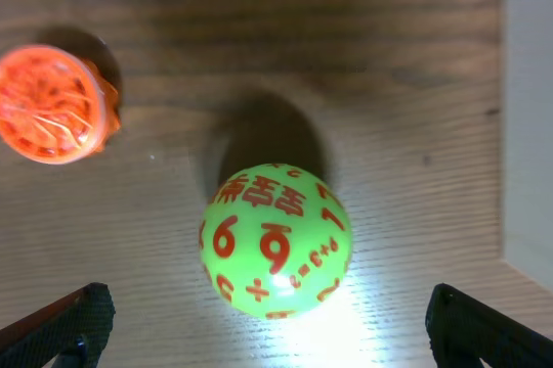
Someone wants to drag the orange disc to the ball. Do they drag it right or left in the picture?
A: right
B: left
A
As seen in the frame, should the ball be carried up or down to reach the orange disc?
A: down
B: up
B
